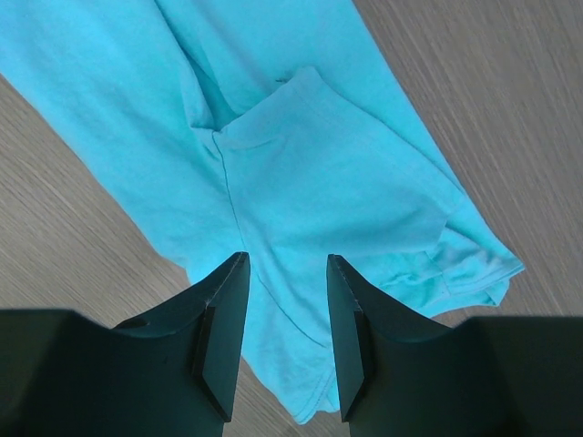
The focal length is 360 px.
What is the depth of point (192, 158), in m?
0.24
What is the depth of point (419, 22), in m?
0.25
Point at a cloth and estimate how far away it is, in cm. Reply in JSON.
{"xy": [253, 127], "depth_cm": 23.9}
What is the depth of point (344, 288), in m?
0.10
